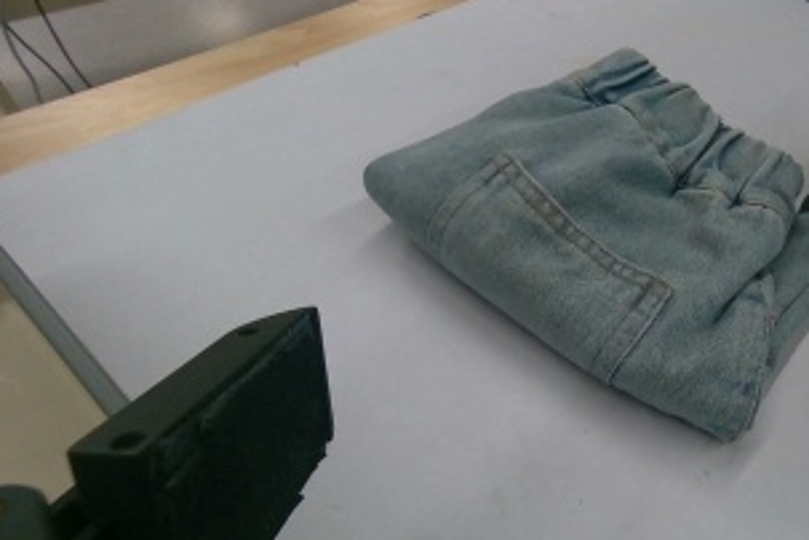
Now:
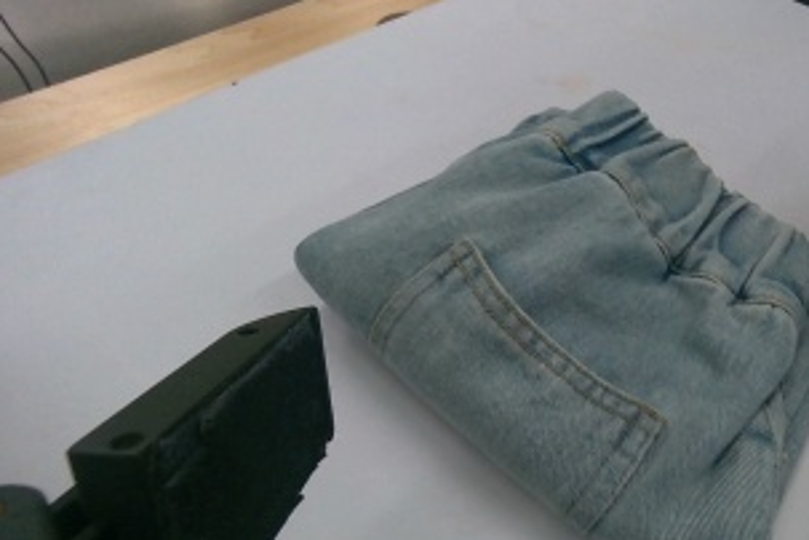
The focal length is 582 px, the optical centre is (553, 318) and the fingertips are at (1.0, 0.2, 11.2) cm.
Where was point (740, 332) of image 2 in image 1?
[737, 227]
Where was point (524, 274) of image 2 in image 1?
[555, 177]
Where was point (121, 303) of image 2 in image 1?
[215, 226]
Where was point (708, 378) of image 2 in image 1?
[710, 260]
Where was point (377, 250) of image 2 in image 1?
[433, 164]
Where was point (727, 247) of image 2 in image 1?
[725, 165]
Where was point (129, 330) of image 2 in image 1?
[223, 245]
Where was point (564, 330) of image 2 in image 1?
[589, 225]
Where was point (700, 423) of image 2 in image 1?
[703, 288]
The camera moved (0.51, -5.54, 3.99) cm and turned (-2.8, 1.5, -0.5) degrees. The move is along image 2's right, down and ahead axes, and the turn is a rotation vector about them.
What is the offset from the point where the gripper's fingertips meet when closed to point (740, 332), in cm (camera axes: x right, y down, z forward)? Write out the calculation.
In image 1: (737, 227)
Lens distortion: small
Without the rotation = (737, 227) rotated by (2.8, -1.5, 0.5) degrees = (723, 200)
Disparity in y = 200 - 332 = -132 px
Pixels from centre = 200 - 318 = -118 px
Depth = (focal length * move down - pixels from centre * move ahead) / disparity = (582 * (-5.54) - (-118) * 3.99) / (-132) = (-3224.28 - (-470.82)) / (-132) = -2753.46 / (-132) = 20.9 cm
Right of the camera = (x - centre x) * depth / focal length = (740 - 553) * 20.9 / 582 = 6.7 cm
Down from the camera = (y - centre y) * depth / focal length = (332 - 318) * 20.9 / 582 = 0.5 cm
From the fingertips = (right, down, depth) - fingertips = (6.7, 0.5, 20.9) - (1.0, 0.2, 11.2) = (5.7, 0.3, 9.7) cm
Between the fingers? no
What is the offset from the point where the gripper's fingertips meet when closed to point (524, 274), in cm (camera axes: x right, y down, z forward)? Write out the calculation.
In image 1: (555, 177)
Lens distortion: small
Without the rotation = (555, 177) rotated by (2.8, -1.5, 0.5) degrees = (541, 146)
Disparity in y = 146 - 274 = -128 px
Pixels from centre = 146 - 318 = -172 px
Depth = (focal length * move down - pixels from centre * move ahead) / disparity = (582 * (-5.54) - (-172) * 3.99) / (-128) = (-3224.28 - (-686.28)) / (-128) = -2538 / (-128) = 19.8 cm
Right of the camera = (x - centre x) * depth / focal length = (524 - 553) * 19.8 / 582 = -1.0 cm
Down from the camera = (y - centre y) * depth / focal length = (274 - 318) * 19.8 / 582 = -1.5 cm
From the fingertips = (right, down, depth) - fingertips = (-1.0, -1.5, 19.8) - (1.0, 0.2, 11.2) = (-2.0, -1.7, 8.6) cm
Between the fingers? no
